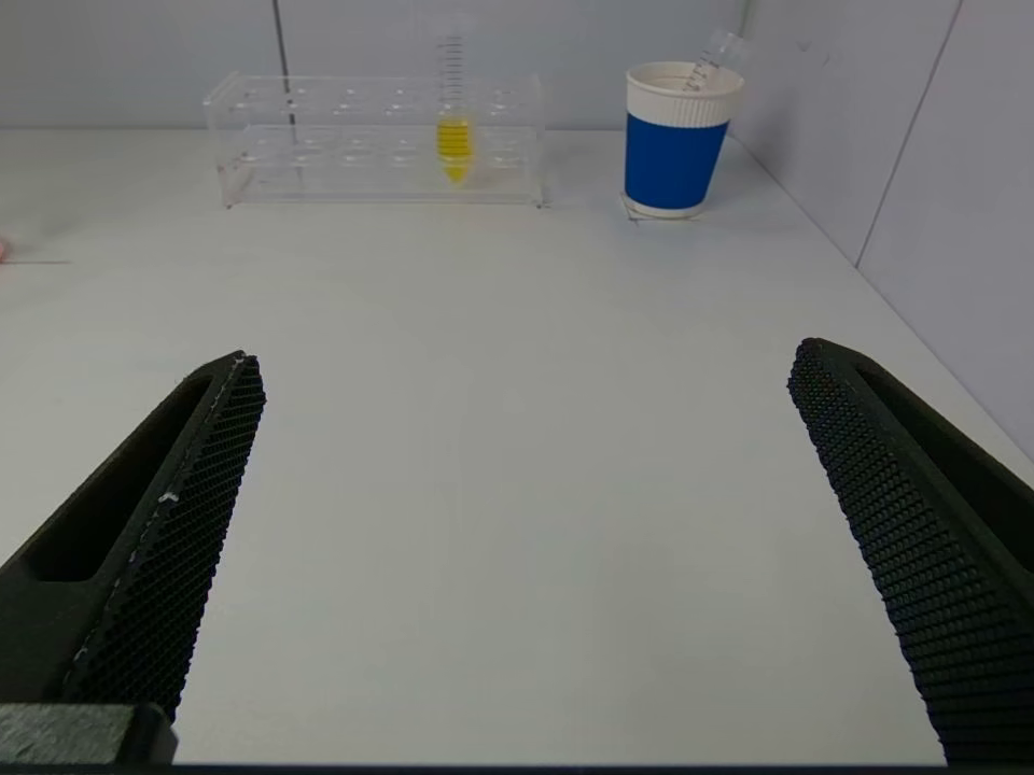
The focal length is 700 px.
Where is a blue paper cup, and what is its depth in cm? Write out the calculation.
Location: (680, 120)
Opposite edges: (681, 217), (686, 62)
Size in pixels = √((686 - 681)² + (217 - 62)²) = 155 px
Physical size ≈ 10.9 cm
Distance from the camera = focal length × physical size / size in pixels = 700 × 10.9 / 155 = 49.2 cm
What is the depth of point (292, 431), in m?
0.323
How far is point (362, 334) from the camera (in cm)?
38.6
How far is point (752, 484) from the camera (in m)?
0.299
